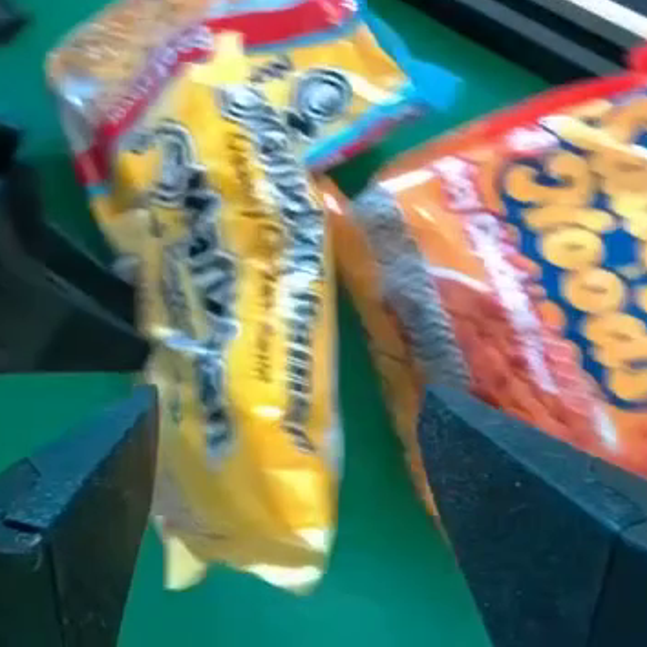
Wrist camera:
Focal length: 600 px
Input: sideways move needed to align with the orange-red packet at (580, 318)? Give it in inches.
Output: Right by 3.0 in.
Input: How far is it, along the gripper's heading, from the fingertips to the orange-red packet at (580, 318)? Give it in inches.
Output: 2.0 in.
